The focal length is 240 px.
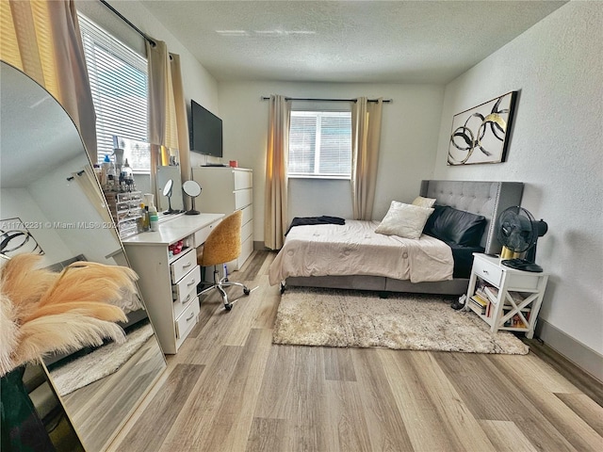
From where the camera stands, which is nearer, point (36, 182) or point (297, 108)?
point (36, 182)

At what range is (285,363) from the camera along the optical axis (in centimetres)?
156

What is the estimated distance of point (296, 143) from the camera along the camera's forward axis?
147 inches

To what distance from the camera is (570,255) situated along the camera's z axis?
1.70 m

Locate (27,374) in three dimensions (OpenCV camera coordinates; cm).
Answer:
(-96, 52, 84)

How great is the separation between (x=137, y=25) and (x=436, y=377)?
3.32 metres

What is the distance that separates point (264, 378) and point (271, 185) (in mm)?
2732

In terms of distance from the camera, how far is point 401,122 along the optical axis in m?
3.59

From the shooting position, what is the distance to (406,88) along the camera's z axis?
11.5 feet

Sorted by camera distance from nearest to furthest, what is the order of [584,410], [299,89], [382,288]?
[584,410], [382,288], [299,89]

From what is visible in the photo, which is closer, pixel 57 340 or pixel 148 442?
pixel 57 340

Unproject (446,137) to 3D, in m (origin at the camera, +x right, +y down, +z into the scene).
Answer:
(2.05, -1.25, 3.41)

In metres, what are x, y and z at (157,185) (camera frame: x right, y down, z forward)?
(-1.28, -0.36, 2.13)

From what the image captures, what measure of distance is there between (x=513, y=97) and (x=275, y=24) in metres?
2.30

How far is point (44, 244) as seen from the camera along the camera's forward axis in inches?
39.8

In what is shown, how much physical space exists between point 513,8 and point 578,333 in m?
2.45

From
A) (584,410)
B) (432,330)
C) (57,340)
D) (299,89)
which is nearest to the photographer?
(57,340)

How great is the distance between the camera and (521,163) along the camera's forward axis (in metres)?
2.17

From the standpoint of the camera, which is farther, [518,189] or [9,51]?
[518,189]

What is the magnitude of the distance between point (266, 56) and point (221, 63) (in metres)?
0.62

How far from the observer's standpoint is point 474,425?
1.19 m

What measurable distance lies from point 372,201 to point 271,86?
230 centimetres

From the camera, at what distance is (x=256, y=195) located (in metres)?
3.84
